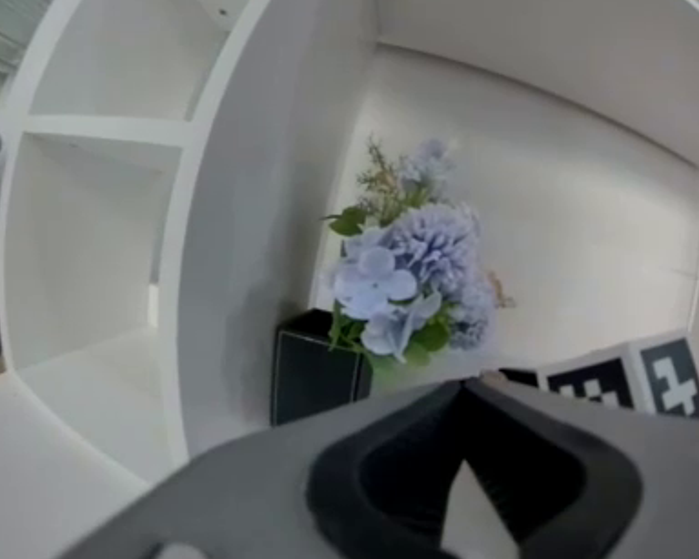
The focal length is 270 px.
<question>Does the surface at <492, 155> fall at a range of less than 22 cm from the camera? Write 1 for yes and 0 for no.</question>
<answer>0</answer>
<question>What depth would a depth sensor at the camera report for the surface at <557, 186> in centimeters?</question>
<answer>Roughly 33.1 cm.</answer>
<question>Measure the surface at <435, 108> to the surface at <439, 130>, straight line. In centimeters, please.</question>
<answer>Roughly 3.7 cm.</answer>
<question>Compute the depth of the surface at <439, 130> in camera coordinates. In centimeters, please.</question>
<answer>Roughly 35.2 cm.</answer>
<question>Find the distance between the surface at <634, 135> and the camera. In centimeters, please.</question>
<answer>Roughly 28.3 cm.</answer>
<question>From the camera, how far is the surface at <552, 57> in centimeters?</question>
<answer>Roughly 23.8 cm.</answer>
